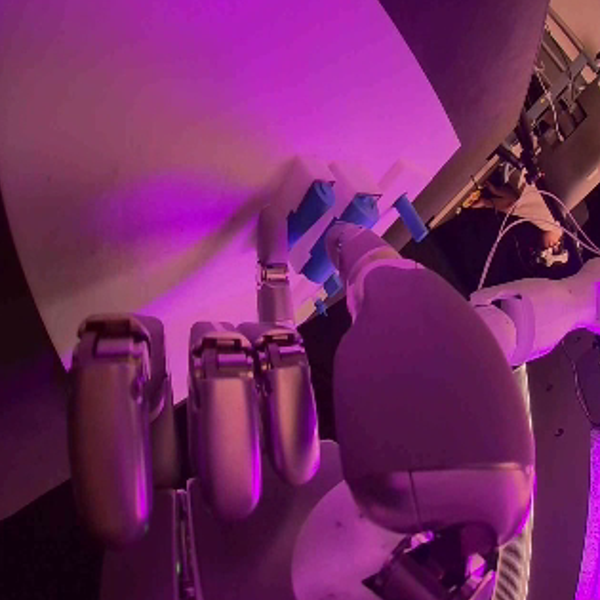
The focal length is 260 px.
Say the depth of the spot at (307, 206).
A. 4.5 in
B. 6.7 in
A. 4.5 in
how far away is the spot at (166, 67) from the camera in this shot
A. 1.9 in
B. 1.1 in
A. 1.9 in
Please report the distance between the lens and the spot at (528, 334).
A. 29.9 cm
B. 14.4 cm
A. 29.9 cm
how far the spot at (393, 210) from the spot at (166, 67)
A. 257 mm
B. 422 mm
A. 257 mm
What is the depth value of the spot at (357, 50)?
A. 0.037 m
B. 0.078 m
B. 0.078 m
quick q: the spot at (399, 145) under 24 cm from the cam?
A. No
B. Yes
B. Yes
